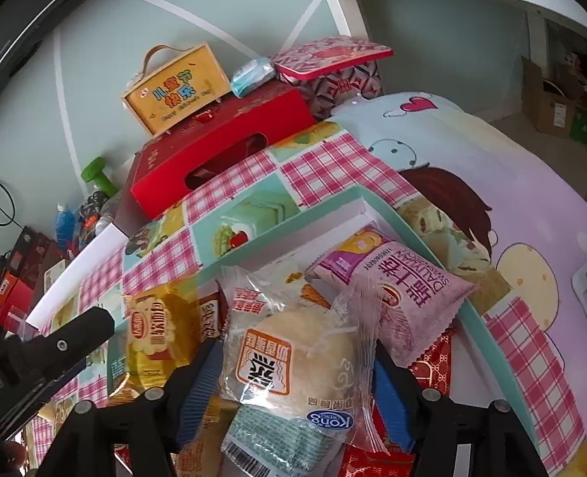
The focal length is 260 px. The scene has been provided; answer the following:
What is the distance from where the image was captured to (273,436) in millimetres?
113

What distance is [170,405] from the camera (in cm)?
6.4

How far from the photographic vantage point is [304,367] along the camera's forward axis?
95 millimetres

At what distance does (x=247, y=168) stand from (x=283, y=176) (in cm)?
5.8

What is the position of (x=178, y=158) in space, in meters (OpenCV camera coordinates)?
(-0.190, -0.138, 0.396)

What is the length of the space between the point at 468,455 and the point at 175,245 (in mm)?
337

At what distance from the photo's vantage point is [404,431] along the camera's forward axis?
0.06m

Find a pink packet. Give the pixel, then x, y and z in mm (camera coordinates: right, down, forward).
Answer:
[405,296], at (56, 28, 120)

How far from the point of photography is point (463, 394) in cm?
10.9

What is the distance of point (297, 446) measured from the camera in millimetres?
105

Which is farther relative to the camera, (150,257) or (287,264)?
(150,257)

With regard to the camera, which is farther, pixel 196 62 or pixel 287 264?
pixel 196 62

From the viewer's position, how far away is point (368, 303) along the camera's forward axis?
117mm

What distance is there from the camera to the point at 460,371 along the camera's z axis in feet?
0.39

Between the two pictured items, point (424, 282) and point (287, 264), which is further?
point (287, 264)

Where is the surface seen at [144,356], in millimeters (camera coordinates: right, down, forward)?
(-87, 66, 123)

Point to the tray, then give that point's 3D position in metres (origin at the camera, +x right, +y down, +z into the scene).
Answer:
(379, 206), at (0.066, -0.026, 0.195)

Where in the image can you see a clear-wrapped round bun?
[290, 356]

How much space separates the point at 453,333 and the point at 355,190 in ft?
0.43

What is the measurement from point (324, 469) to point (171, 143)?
53.2 cm
